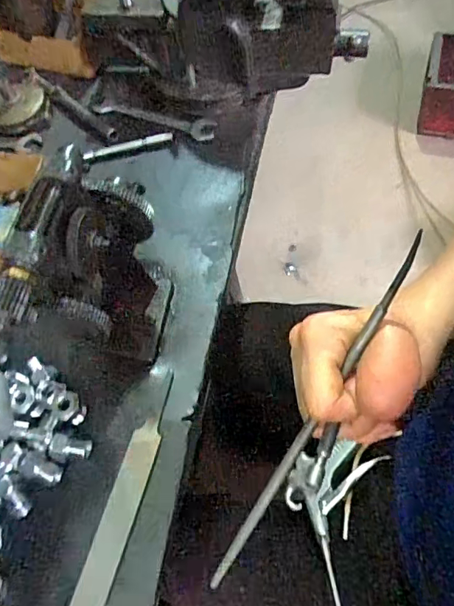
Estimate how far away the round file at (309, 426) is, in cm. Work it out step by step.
Edges: (420, 243), (214, 587)
Actual size ≈ 21.9 cm
Size in the image = √((420 − 214)² + (587 − 243)²) = 401 px
Focal length ≈ 490 px
Depth = focal length × actual size ÷ size in the image = 490 × 21.9 ÷ 401 = 26.8 cm
